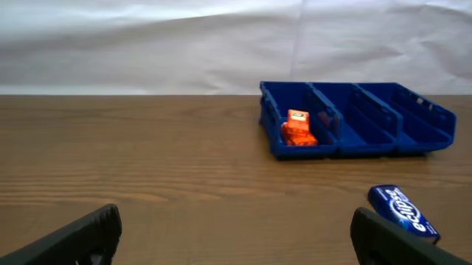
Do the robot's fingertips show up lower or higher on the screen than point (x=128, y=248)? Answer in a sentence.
The robot's fingertips are higher in the photo.

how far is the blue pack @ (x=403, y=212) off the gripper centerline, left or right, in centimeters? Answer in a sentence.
In the left-right direction, the blue pack @ (x=403, y=212) is displaced from the claw by 19.5 cm to the right.

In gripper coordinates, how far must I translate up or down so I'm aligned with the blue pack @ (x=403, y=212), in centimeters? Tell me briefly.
Move the gripper 13.5 cm down.

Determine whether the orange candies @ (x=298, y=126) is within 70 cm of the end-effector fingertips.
yep

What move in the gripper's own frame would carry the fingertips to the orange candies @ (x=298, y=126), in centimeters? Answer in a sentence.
The gripper should go 9.4 cm to the right, 9.6 cm down and 30.0 cm forward.

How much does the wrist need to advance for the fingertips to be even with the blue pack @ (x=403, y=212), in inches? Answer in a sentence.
The fingertips would come level with the blue pack @ (x=403, y=212) after a forward move of 5.9 in.

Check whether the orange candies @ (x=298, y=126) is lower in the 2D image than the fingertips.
Nope.

